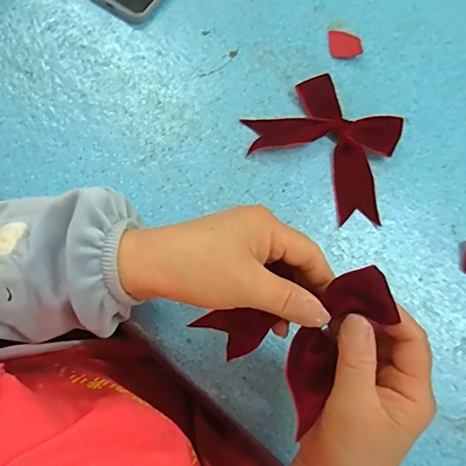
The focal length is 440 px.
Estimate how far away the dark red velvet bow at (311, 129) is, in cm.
41.7
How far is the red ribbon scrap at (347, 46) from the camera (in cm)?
45.9
